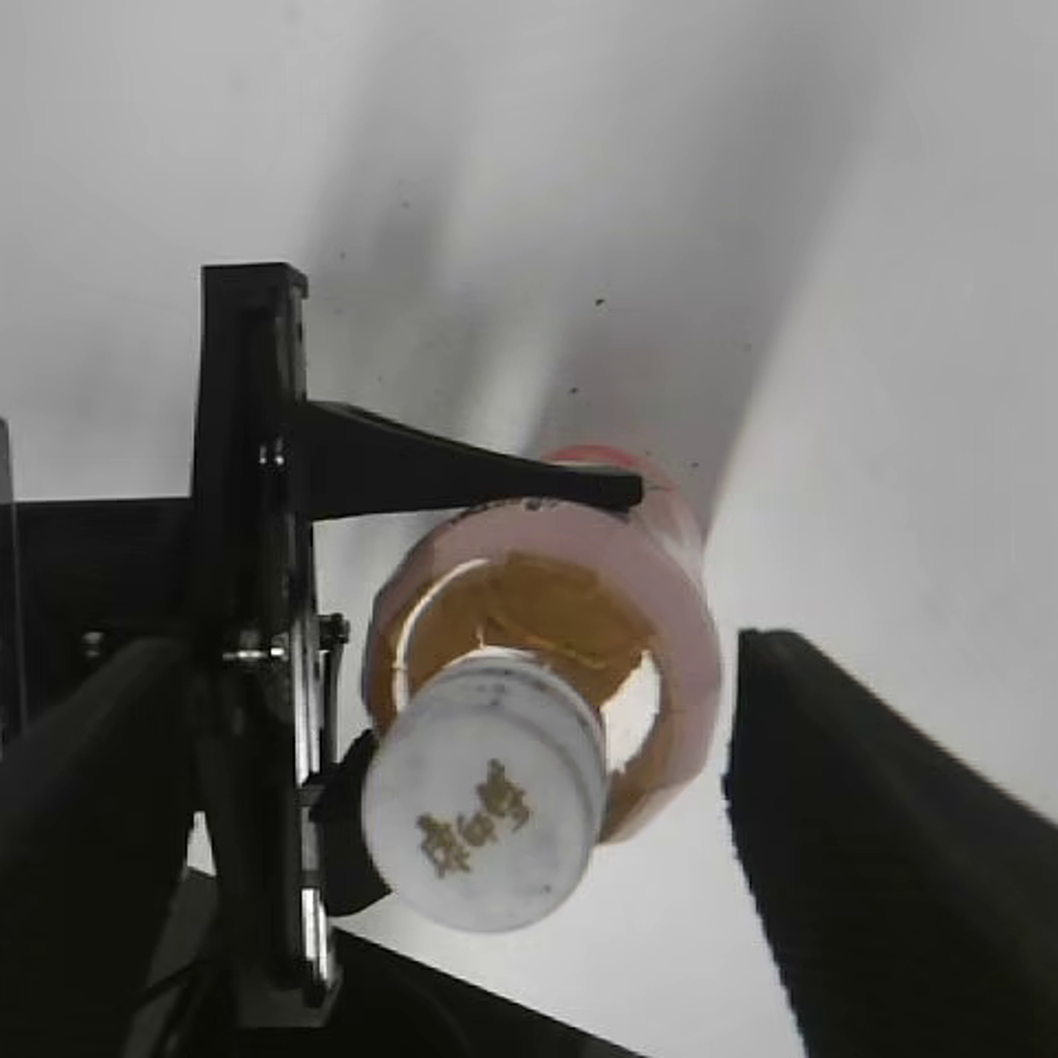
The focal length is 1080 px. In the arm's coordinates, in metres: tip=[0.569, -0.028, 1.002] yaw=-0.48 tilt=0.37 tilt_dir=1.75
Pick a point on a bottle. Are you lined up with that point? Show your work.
Bottle: at (541, 671)
Where the gripper would land: (483, 686)
Gap right in the picture ≈ 0.005 m
Gap up in the picture ≈ -0.002 m
Picture right, in the arm's axes = (cos(yaw), sin(yaw)) = (cos(-0.48), sin(-0.48)) = (0.887, -0.462)
Picture up, in the arm's axes = (-sin(yaw), cos(yaw)) = (0.462, 0.887)
Move = gap right × picture right + gap up × picture up = 0.005 × (0.887, -0.462) + (-0.002) × (0.462, 0.887) = (0.004, -0.004) m
New position = tip + move = (0.569, -0.028) + (0.004, -0.004) = (0.573, -0.032) m
Length of the move = √(0.004² + (-0.004)²) = 0.006 m
Lined up (within 0.02 m)? 0.006 < 0.02, so yes
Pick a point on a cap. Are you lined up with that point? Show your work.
Cap: at (486, 781)
Where the gripper would land: (483, 686)
Gap right in the picture ≈ 0.002 m
Gap up in the picture ≈ -0.010 m
Picture right, in the arm's axes = (cos(yaw), sin(yaw)) = (cos(-0.48), sin(-0.48)) = (0.887, -0.462)
Picture up, in the arm's axes = (-sin(yaw), cos(yaw)) = (0.462, 0.887)
Move = gap right × picture right + gap up × picture up = 0.002 × (0.887, -0.462) + (-0.010) × (0.462, 0.887) = (-0.003, -0.010) m
New position = tip + move = (0.569, -0.028) + (-0.003, -0.010) = (0.566, -0.038) m
Length of the move = √((-0.003)² + (-0.010)²) = 0.010 m
Lined up (within 0.02 m)? 0.010 < 0.02, so yes
